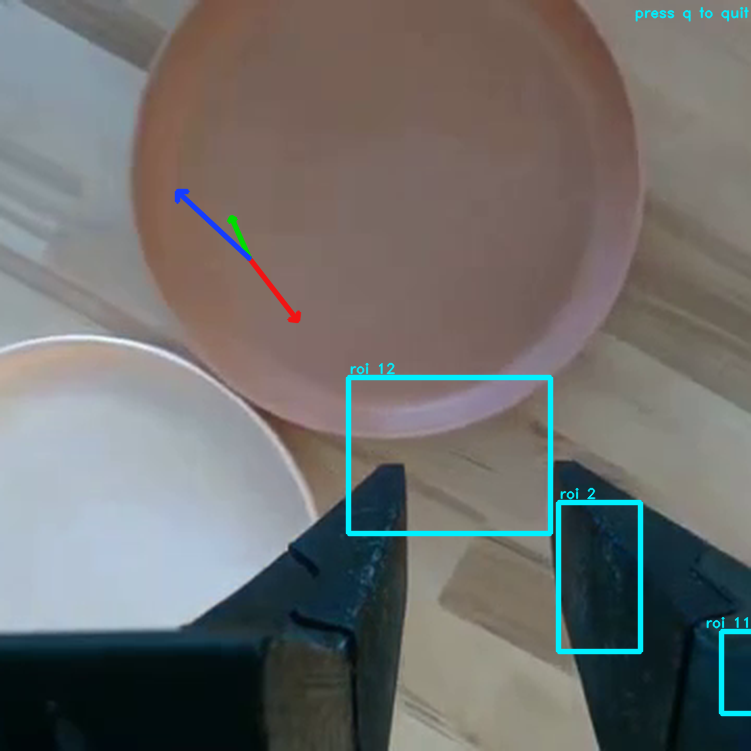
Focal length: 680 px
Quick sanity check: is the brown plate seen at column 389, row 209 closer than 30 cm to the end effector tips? yes
